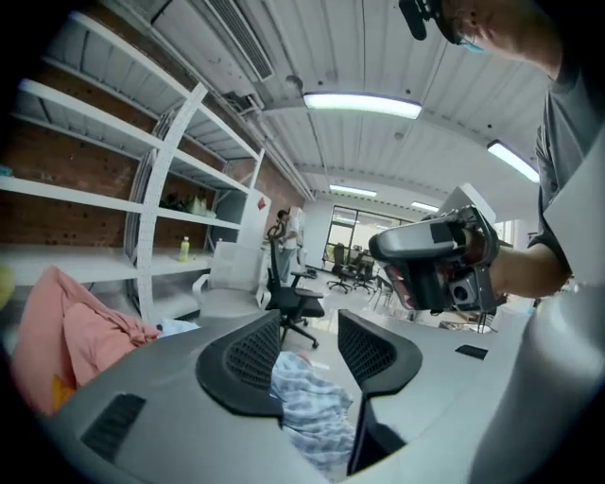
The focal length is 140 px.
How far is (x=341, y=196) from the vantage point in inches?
200.20

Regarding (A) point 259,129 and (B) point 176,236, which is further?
(A) point 259,129

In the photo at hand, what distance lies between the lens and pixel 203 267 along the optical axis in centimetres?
117.6

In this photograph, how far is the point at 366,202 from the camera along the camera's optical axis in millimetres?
4887

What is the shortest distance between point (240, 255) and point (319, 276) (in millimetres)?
3253

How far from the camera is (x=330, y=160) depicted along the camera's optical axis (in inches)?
117.54

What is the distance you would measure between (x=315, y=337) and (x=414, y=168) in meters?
3.41

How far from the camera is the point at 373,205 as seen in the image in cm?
482.7

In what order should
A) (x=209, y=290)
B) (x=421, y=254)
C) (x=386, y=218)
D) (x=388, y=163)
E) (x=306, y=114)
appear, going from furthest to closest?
(x=386, y=218)
(x=388, y=163)
(x=306, y=114)
(x=209, y=290)
(x=421, y=254)

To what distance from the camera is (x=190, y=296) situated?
1215mm

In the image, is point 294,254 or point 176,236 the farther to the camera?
point 294,254

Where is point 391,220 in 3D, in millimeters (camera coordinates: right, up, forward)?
(3131, 769, 4712)

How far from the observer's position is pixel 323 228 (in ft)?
17.01

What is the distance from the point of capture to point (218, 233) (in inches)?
67.98

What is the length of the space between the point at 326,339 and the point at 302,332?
0.33 meters

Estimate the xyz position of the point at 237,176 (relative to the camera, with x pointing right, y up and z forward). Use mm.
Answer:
(-1124, 1089, 2121)

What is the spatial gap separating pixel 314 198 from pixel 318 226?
100.9cm
